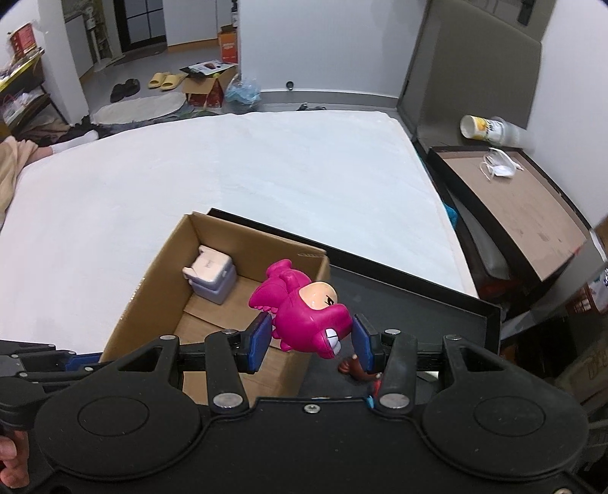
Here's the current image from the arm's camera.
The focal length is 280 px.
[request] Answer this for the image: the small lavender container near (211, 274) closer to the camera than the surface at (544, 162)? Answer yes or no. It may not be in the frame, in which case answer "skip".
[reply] yes
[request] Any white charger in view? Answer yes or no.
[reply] no
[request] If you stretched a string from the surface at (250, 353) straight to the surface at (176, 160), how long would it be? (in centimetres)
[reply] roughly 46.6 centimeters
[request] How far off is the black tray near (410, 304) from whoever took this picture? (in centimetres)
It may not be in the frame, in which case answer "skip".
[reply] roughly 33.6 centimeters
